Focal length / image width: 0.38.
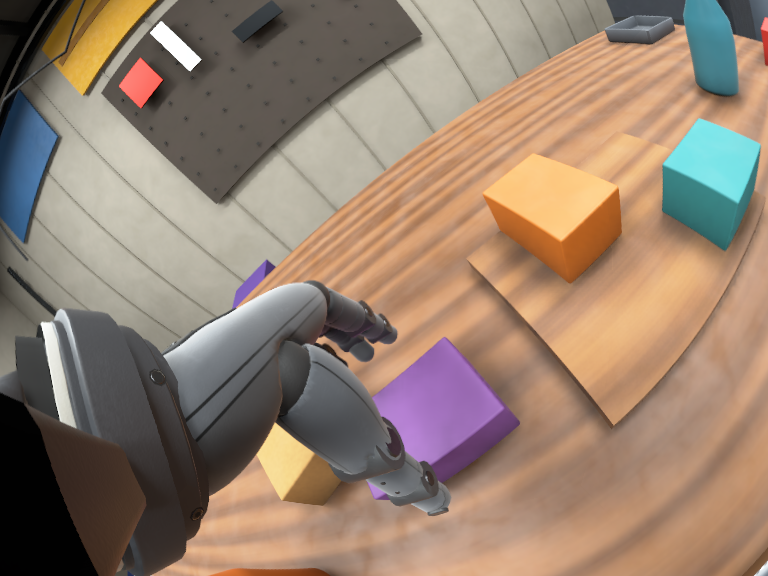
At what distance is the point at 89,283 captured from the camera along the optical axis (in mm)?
2150

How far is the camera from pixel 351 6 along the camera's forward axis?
1590 mm

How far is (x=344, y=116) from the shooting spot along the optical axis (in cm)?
221.7

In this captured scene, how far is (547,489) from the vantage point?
133 millimetres

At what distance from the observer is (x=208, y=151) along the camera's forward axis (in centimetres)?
197.4

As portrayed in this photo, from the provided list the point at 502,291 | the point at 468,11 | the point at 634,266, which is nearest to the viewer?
the point at 634,266

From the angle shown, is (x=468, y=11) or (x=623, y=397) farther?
(x=468, y=11)

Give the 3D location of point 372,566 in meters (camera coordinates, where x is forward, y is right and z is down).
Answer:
(0.154, -0.009, 0.219)

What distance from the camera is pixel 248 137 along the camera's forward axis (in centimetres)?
203.0

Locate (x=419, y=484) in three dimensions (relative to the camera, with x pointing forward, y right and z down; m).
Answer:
(0.103, 0.015, 0.083)

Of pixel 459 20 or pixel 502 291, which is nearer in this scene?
pixel 502 291

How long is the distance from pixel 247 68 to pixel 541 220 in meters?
2.584

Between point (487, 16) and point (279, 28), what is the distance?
1.980 meters

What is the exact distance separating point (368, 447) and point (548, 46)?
3923mm

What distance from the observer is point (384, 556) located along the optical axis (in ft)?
0.515

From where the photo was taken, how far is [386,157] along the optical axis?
253.4 cm

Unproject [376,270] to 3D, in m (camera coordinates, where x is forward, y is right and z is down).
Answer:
(0.386, -0.010, -0.023)

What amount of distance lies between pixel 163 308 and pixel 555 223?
3.642m

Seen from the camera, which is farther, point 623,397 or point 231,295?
point 231,295

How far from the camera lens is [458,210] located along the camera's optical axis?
0.356 metres

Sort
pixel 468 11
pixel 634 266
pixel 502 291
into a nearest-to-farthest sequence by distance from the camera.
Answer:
1. pixel 634 266
2. pixel 502 291
3. pixel 468 11

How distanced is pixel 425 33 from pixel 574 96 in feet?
8.227

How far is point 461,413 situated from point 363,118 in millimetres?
2643
